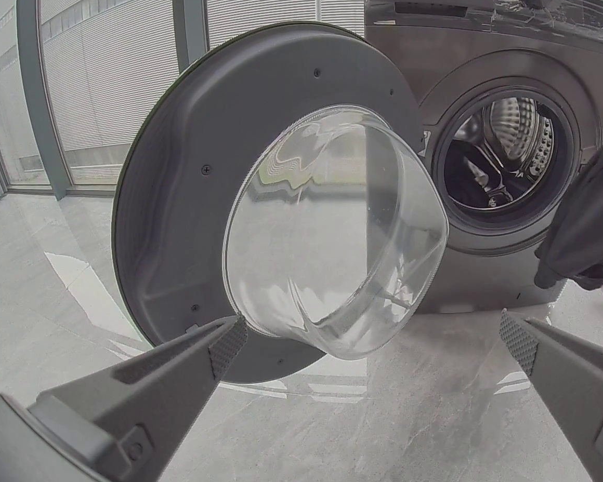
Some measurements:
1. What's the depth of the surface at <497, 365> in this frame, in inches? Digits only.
21.7
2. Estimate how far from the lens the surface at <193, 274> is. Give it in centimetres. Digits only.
22.9
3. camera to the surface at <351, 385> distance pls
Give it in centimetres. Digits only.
61.7
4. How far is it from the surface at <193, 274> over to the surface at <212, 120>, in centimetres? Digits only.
12.3
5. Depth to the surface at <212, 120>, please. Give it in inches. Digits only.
7.2
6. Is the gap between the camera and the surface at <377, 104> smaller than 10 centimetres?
No
